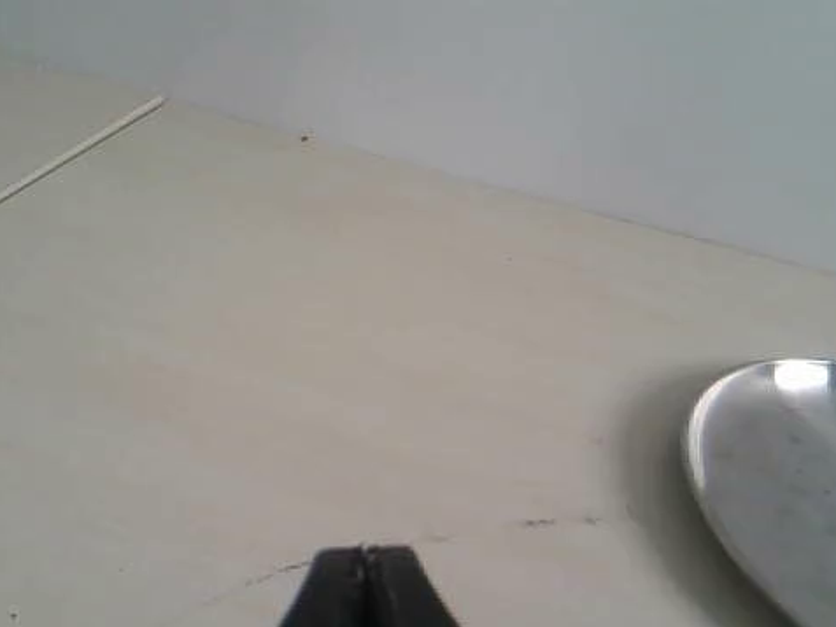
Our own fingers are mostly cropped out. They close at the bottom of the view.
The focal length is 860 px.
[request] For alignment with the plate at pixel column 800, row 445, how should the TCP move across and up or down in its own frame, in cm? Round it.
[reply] 23 right; 12 down
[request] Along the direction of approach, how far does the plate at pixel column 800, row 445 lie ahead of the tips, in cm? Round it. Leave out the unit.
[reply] 31
